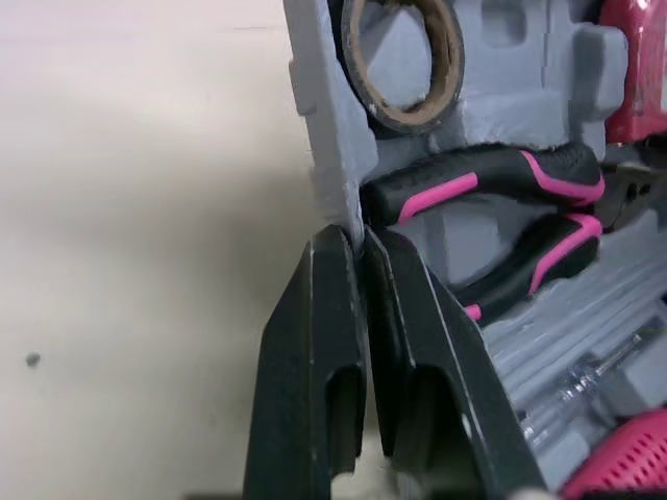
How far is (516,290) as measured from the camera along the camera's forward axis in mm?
119

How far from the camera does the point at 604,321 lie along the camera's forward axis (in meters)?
0.142

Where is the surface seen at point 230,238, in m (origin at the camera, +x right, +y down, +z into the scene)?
(-0.033, -0.003, 0.130)

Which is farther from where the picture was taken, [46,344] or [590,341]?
[590,341]

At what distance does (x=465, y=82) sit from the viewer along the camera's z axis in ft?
0.368

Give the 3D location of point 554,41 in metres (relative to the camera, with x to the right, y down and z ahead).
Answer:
(0.071, -0.067, 0.130)

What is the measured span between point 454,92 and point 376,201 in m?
0.041

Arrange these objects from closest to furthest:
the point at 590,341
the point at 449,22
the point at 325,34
1. the point at 325,34
2. the point at 449,22
3. the point at 590,341

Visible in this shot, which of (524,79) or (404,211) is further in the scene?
(524,79)

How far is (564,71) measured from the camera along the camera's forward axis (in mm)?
135

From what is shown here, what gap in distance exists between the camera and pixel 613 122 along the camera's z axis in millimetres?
143

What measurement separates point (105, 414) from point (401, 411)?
81 millimetres

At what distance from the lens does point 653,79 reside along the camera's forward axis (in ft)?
0.461

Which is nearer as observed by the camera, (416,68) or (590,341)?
(416,68)

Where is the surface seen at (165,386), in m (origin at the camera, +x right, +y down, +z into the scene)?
(-0.045, 0.037, 0.107)

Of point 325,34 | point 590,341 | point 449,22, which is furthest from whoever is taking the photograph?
point 590,341

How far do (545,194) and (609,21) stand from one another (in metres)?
0.071

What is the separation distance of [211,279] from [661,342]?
0.158 m

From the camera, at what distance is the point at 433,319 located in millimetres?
63

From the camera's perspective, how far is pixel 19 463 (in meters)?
0.093

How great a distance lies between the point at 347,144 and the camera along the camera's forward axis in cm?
8.5

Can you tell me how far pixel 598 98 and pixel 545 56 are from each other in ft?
0.080

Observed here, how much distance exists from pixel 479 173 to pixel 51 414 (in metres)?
0.125
